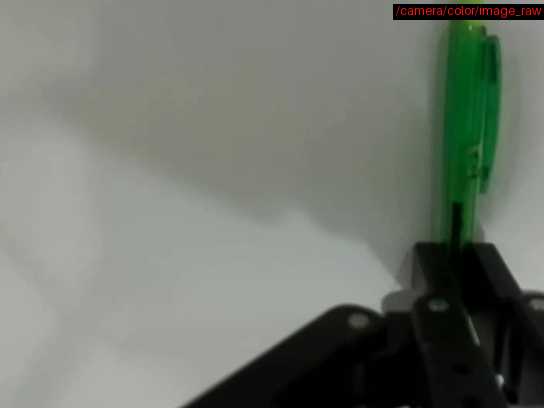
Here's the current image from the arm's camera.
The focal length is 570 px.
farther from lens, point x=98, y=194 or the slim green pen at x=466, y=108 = point x=98, y=194
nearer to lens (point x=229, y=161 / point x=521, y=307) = point x=521, y=307
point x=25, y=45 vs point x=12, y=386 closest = point x=25, y=45
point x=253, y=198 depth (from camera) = 17.1 cm
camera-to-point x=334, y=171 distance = 16.6 cm
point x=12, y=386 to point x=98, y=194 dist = 7.4 cm
